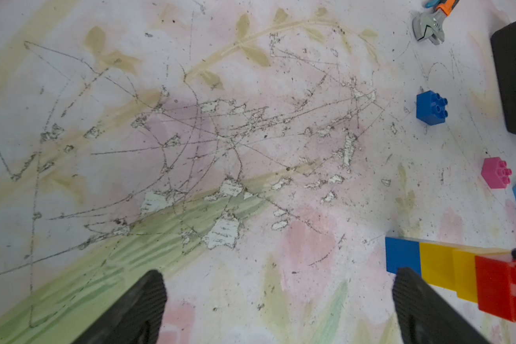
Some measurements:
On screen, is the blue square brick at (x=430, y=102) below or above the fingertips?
above
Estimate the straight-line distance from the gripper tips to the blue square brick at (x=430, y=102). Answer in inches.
12.4
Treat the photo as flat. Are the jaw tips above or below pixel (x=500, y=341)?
above
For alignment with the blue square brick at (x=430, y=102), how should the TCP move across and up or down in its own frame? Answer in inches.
7.5 to the right / 1.1 down
